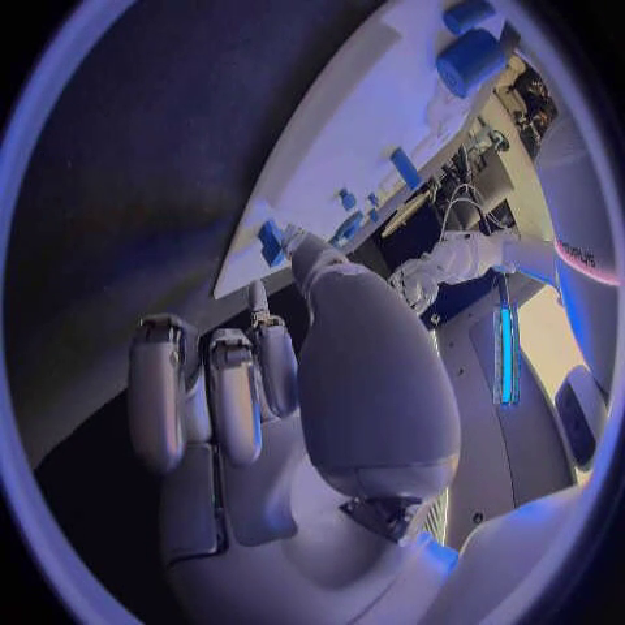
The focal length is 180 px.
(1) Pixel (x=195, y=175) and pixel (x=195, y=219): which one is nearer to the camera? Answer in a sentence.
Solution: Pixel (x=195, y=175) is nearer the lens.
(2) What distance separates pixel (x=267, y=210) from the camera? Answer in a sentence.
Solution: Its depth is about 11.6 centimetres.
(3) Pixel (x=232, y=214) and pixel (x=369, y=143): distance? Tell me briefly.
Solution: About 10.8 centimetres.
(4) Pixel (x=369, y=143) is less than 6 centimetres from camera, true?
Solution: no
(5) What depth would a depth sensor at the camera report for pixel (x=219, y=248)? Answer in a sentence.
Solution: It's 11.9 centimetres away.
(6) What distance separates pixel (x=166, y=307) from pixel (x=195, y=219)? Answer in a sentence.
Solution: It comes to 8.0 centimetres.
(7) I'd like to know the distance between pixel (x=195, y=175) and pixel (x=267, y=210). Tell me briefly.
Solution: Close to 6.0 centimetres.
